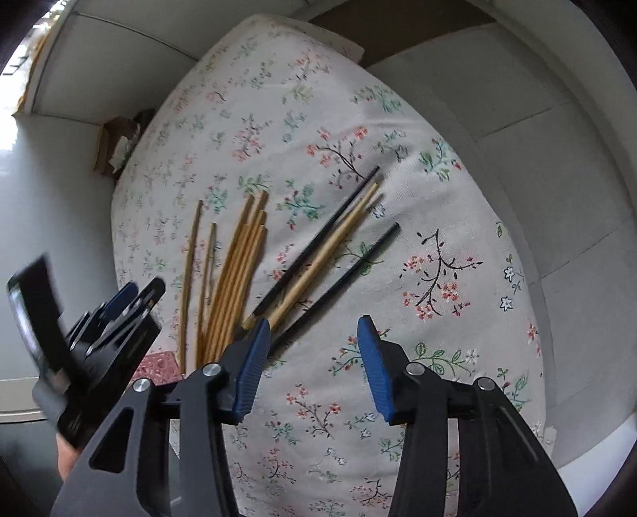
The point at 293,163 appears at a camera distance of 7.8 inches.
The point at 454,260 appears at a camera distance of 5.3 inches.
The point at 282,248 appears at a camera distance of 8.1 inches.
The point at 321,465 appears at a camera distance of 7.2 inches.
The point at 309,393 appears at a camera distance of 7.5 inches.
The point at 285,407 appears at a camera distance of 8.0 inches.
